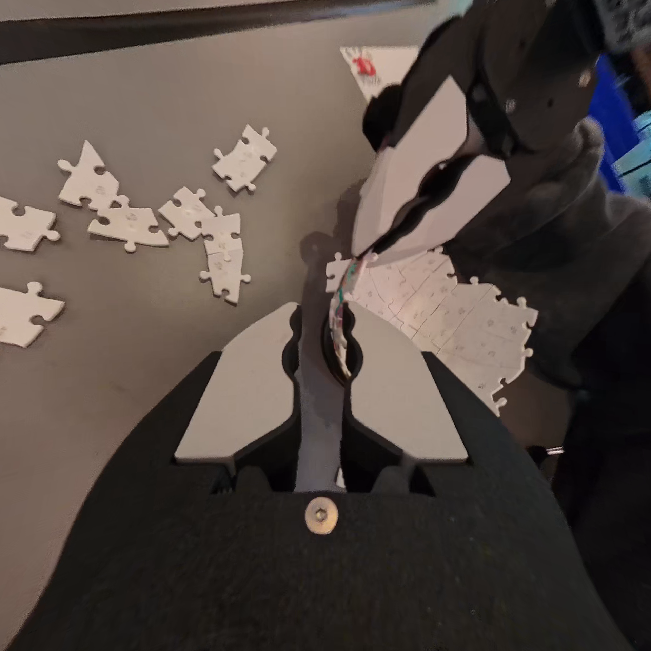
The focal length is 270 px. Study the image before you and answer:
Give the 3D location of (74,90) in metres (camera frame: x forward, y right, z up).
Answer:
(0.173, -0.159, 0.148)

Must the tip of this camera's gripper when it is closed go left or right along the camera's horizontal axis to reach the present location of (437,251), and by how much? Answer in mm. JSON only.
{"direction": "right", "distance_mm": 88}

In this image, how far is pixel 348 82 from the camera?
0.954 ft

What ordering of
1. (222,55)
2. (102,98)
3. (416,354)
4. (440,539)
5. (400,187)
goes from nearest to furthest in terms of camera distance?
1. (440,539)
2. (416,354)
3. (400,187)
4. (102,98)
5. (222,55)

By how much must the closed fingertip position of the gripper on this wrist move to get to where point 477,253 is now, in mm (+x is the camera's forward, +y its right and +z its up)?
(162, 171, 71)

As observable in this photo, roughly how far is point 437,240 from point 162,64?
0.783 feet

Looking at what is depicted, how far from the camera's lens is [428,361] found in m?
0.090

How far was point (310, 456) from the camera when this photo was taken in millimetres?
201

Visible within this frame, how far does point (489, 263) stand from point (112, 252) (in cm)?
35.6

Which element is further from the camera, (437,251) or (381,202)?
(437,251)

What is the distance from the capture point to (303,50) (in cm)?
26.9

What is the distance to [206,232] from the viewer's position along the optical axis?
193mm

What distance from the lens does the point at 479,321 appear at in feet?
0.693

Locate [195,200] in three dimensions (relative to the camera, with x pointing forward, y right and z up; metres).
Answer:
(0.193, -0.092, 0.088)

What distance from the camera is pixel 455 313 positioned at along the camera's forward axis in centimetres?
22.4

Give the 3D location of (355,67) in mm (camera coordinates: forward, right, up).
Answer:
(300, 33, 283)

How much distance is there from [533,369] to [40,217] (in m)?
0.490

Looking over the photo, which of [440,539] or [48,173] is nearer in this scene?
[440,539]

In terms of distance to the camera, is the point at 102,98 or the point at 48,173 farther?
the point at 102,98

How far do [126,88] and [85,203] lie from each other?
92mm

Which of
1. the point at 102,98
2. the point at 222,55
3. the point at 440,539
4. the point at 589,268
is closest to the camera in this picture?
the point at 440,539

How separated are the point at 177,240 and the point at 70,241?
0.055m

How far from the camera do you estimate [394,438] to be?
2.61 inches

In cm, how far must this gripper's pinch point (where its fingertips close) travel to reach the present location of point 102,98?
20.5

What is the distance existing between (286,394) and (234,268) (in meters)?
0.145

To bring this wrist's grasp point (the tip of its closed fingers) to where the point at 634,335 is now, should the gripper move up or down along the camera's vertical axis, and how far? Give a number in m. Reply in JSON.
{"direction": "down", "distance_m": 0.021}

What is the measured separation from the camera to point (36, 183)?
156 mm
